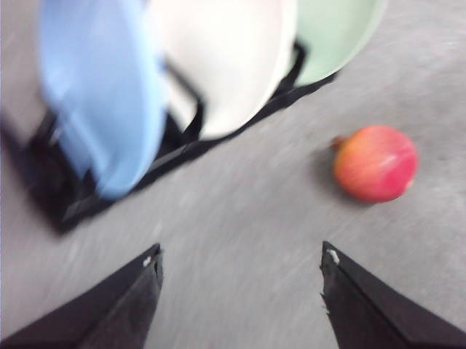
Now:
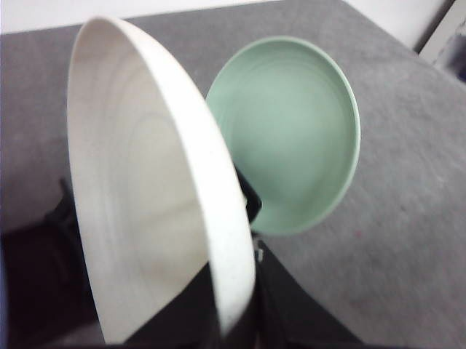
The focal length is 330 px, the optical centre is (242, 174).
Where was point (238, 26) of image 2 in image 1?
out of view
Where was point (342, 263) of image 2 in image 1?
[375, 106]
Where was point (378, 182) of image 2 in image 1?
[394, 50]
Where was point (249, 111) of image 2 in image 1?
out of view
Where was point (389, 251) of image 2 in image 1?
[412, 95]
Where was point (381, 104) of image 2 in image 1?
out of view
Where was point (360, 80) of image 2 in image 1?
out of view
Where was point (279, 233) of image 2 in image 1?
[323, 76]
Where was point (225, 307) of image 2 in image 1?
moved
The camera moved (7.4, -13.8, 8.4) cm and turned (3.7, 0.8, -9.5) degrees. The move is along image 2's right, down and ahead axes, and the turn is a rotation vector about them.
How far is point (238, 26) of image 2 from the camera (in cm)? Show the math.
Match in image 1: out of view, so can't triangulate
Depth by eye ≈ 65.6 cm
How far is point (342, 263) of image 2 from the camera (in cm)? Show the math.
Match in image 1: (375, 106)
Lens distortion: small
With the camera's turn undone = (375, 106) rotated by (-3.7, -0.8, 9.5) degrees = (376, 150)
Parallax in y = 150 − 263 = -113 px
Pixels from centre = 150 − 174 = -24 px
Depth = (focal length × move down − pixels from centre × move ahead) ÷ parallax = (330 × (-13.8) − (-24) × 8.4) ÷ (-113) = (-4554 − (-201.6)) ÷ (-113) = -4352.4 ÷ (-113) = 38.5 cm
